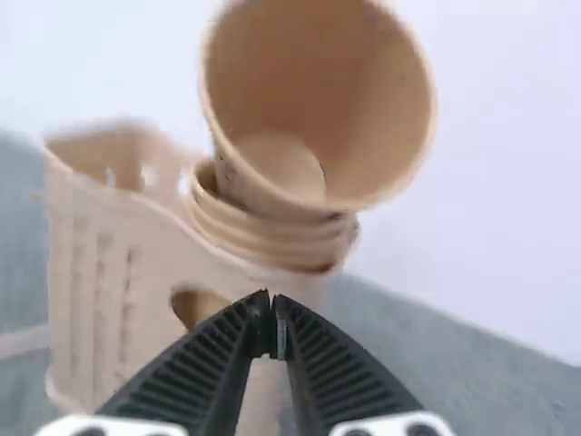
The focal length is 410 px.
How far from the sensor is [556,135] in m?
0.411

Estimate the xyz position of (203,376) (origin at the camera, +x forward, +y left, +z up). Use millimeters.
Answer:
(87, 20, -34)

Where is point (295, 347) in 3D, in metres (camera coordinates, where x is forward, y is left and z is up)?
(0.097, 0.001, -0.031)

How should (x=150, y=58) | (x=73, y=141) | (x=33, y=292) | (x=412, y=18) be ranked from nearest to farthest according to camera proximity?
(x=73, y=141) → (x=33, y=292) → (x=412, y=18) → (x=150, y=58)

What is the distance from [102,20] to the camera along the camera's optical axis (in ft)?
1.397

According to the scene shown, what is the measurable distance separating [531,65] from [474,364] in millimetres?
292

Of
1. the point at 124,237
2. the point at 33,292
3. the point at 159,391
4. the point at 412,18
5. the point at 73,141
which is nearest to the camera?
the point at 159,391

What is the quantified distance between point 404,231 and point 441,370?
0.163 metres

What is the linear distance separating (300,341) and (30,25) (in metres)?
0.506

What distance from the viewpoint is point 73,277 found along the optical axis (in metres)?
0.215

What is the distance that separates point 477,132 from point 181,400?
16.44 inches

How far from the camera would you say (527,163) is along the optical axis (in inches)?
16.92

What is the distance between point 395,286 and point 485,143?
0.660ft

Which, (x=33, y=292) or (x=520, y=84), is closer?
(x=33, y=292)

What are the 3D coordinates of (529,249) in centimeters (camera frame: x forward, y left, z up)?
(47.3, -26.5, -3.6)

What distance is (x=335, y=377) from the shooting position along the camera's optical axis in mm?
88

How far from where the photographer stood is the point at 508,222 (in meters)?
0.464

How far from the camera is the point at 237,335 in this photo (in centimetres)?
10.2

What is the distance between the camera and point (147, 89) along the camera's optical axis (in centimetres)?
45.6

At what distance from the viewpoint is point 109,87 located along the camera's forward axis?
1.513 ft

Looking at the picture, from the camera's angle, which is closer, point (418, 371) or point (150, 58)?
point (418, 371)

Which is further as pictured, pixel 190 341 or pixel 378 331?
pixel 378 331

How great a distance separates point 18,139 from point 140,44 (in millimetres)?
192
